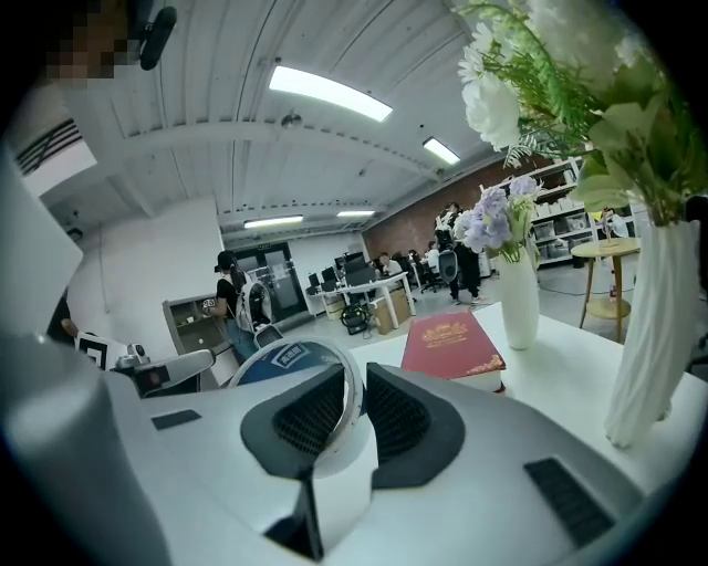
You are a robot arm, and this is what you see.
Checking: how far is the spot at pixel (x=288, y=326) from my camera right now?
4.31 m.
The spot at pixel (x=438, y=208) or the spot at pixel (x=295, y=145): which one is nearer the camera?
The spot at pixel (x=295, y=145).
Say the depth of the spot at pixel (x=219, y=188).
1.94 m.
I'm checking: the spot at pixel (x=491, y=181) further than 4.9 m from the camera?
No.
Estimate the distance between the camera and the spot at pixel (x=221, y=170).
1.66 m.
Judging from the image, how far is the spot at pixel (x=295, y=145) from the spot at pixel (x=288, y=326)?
4.08 m.
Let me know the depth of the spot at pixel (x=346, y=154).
2.33 m.
